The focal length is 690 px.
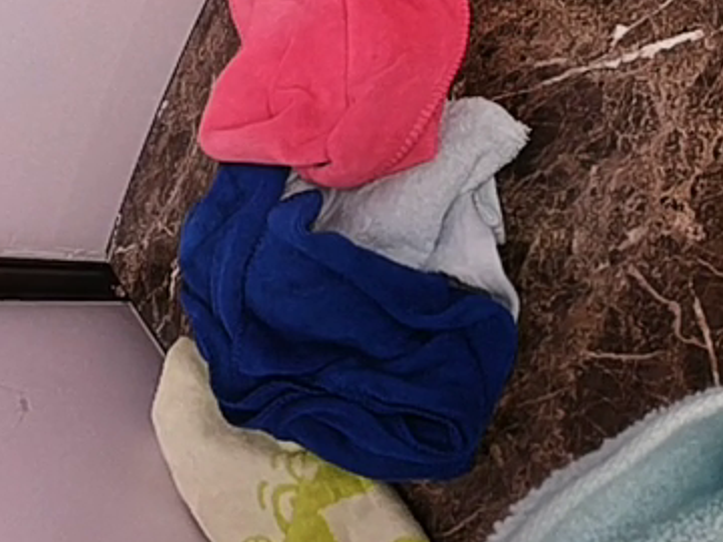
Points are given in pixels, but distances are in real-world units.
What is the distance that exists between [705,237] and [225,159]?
0.230 m

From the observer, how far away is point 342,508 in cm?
37.9

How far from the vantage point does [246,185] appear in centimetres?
35.0

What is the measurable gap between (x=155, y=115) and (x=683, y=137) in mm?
474

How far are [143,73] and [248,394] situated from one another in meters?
0.351

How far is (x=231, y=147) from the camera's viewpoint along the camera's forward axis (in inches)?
13.12

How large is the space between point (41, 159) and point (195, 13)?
18.4cm

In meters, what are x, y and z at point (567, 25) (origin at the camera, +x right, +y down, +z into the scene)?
(0.099, -0.124, 0.318)

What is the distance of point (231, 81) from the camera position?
0.354 metres

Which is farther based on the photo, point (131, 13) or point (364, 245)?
point (131, 13)

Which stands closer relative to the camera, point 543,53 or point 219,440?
point 543,53

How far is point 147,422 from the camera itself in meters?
0.532

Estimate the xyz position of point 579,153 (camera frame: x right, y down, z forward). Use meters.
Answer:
(0.102, -0.056, 0.311)

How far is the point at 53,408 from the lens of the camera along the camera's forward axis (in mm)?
494

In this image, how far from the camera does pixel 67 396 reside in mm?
513

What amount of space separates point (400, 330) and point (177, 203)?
0.282 metres

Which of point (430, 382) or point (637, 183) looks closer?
point (637, 183)

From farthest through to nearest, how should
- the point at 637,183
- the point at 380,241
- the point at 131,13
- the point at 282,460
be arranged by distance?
the point at 131,13 → the point at 282,460 → the point at 380,241 → the point at 637,183

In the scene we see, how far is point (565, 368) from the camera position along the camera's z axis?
1.016ft

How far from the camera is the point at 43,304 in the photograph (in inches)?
23.74

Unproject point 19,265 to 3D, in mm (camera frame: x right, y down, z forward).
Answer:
(-318, -9, 588)

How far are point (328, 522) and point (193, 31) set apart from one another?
1.404 ft

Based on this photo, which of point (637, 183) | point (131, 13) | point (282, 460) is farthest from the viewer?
point (131, 13)
